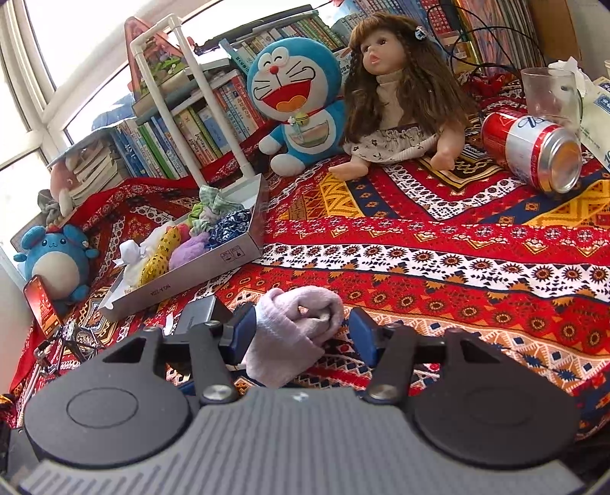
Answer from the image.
Input: Tell me: the cardboard tray at (213, 262) or the rolled pale sock at (295, 327), which is nearer the camera? Format: JSON
Output: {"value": "rolled pale sock"}
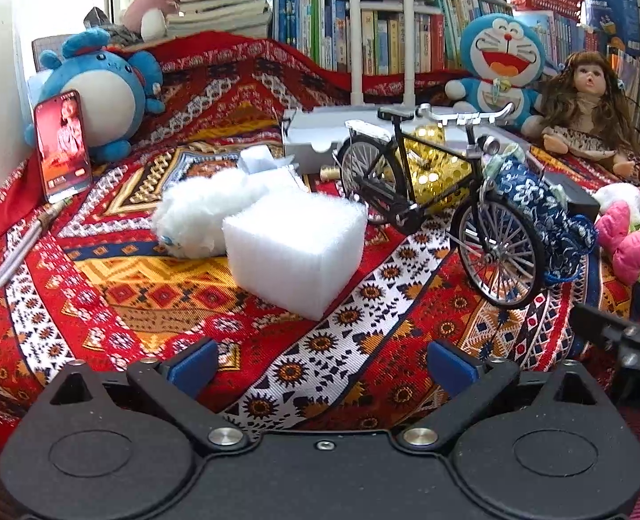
Input: Tell me: the white fluffy wad at (198, 215) or the squarish block at (295, 251), which is nearer the camera? Format: JSON
Output: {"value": "squarish block"}
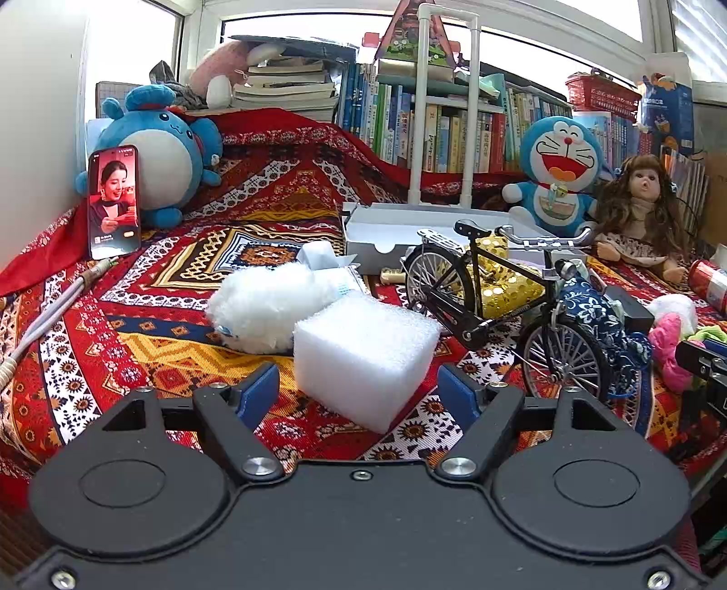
Input: Tell me: the white foam block at (363, 359) or the spot at pixel (640, 223), which is nearer the camera? Format: JSON
Output: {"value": "white foam block at (363, 359)"}
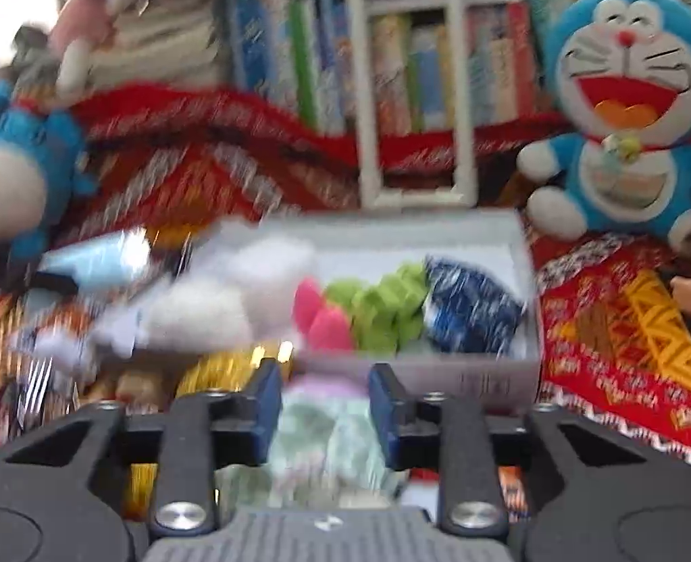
Input: Tell me: the spot at pixel (382, 103) or the box at (472, 381), which is nearer the camera? Format: JSON
Output: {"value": "box at (472, 381)"}
